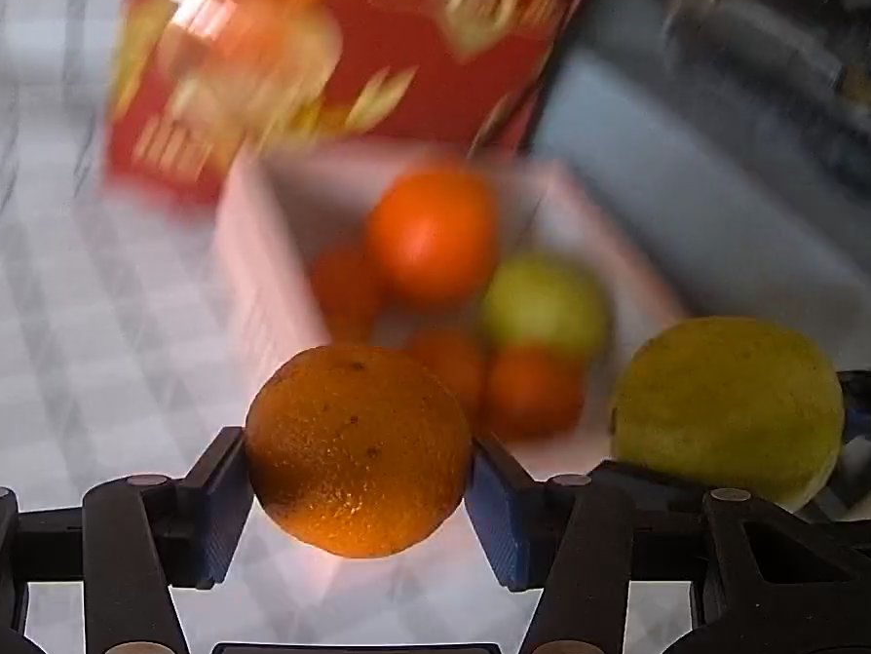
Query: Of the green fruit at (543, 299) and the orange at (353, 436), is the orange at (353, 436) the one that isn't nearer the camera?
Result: No
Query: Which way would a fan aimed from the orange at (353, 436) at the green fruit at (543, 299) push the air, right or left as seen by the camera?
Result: Right
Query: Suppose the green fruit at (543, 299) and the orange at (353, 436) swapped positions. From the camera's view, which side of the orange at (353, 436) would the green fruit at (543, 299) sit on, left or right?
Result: Left
